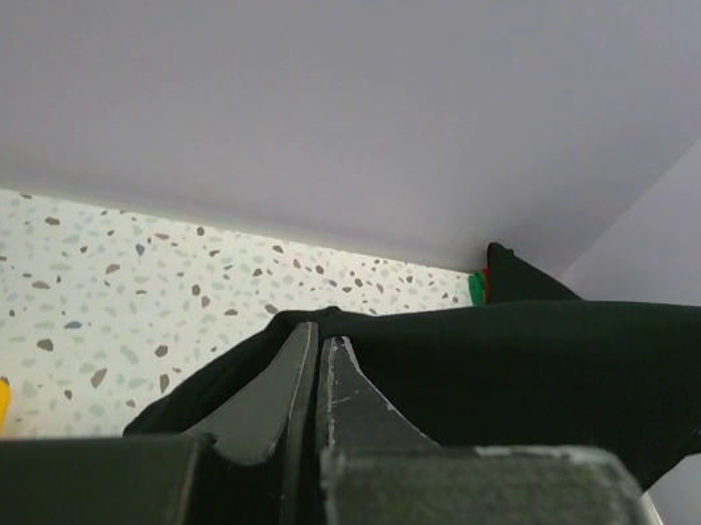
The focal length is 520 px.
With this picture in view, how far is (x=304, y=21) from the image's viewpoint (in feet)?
2.126

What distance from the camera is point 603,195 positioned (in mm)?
964

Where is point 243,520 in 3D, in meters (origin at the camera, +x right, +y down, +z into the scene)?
(-0.011, 0.026, 0.051)

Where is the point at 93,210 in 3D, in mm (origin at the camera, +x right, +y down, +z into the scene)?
(-384, -78, 761)

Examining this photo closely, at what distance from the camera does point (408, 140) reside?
807 mm

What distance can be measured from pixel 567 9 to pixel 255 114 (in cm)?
45.2

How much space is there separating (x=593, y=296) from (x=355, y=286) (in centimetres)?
51.9

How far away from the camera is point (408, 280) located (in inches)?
37.08

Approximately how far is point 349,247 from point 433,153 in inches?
8.95

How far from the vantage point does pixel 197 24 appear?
630 millimetres

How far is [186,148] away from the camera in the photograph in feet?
2.492

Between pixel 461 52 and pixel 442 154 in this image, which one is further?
pixel 442 154

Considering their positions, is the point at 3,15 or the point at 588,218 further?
the point at 588,218

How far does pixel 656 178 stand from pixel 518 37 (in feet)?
1.471

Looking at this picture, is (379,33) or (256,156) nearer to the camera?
(379,33)

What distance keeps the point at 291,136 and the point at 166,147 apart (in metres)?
0.183

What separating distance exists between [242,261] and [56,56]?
371mm

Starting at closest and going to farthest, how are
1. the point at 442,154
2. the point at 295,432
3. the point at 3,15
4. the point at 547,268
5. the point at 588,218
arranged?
the point at 295,432
the point at 3,15
the point at 442,154
the point at 588,218
the point at 547,268

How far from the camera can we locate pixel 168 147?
0.753m

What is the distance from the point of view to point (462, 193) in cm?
90.8

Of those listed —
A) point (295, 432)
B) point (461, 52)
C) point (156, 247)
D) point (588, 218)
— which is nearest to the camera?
point (295, 432)

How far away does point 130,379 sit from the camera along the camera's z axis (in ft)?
2.025

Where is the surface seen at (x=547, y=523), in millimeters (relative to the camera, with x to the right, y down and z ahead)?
(12, 16, 31)
